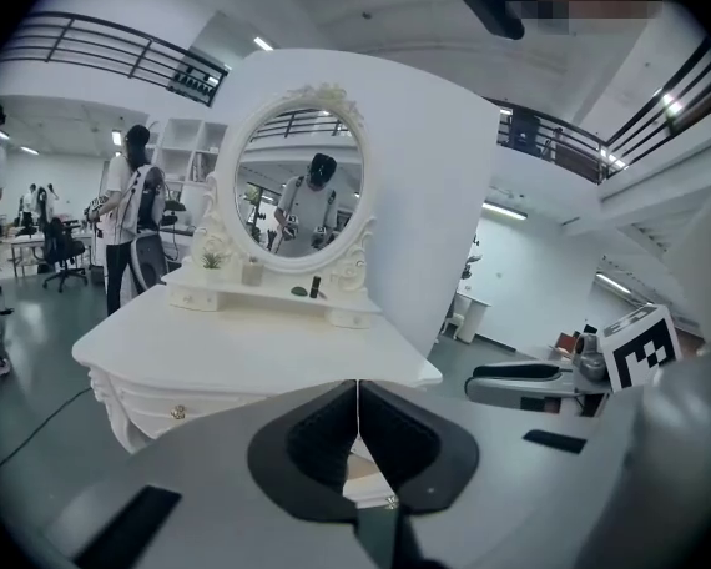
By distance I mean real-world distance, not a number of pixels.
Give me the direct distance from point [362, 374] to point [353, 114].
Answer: 86 centimeters
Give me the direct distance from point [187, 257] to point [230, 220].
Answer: 21 centimeters
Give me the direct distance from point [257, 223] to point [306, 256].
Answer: 21 centimeters
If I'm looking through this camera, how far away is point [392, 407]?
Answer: 7 centimeters
